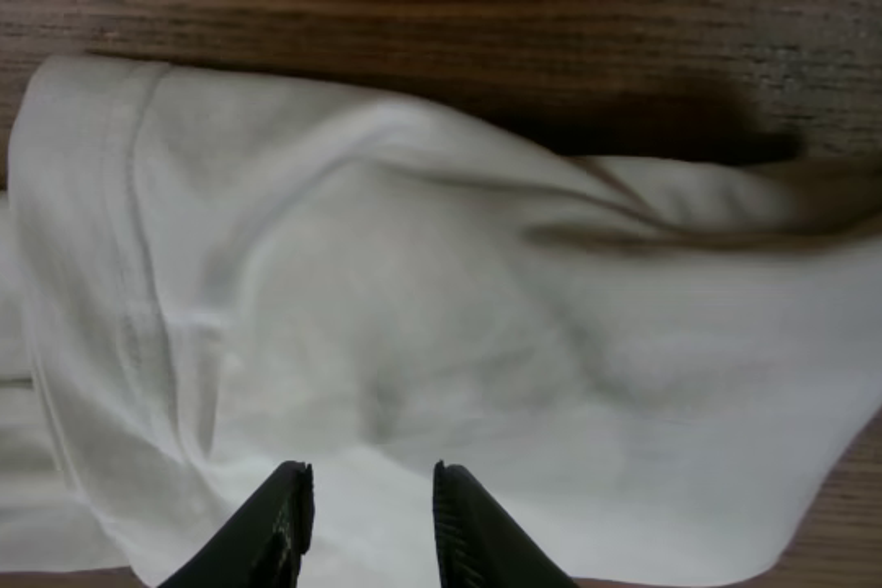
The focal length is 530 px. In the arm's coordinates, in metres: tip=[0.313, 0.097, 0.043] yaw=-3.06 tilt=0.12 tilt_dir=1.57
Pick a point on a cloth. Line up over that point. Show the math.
Cloth: pixel (356, 291)
Going straight down, the gripper lands at: (374, 336)
Error right in the picture ≈ -0.004 m
Error up in the picture ≈ 0.012 m
Picture right, in the arm's axes = (cos(yaw), sin(yaw)) = (cos(-3.06), sin(-3.06)) = (-0.997, -0.082)
Picture up, in the arm's axes = (-sin(yaw), cos(yaw)) = (0.082, -0.997)
Move = error right · picture right + error up · picture up = -0.004 · (-0.997, -0.082) + 0.012 · (0.082, -0.997) = (0.005, -0.012) m
Target = tip + move = (0.313, 0.097) + (0.005, -0.012) = (0.318, 0.085) m
Length of the move = √(0.005² + (-0.012)²) = 0.013 m
Lined up to begin with (within 0.02 m)? 0.013 < 0.02, so yes
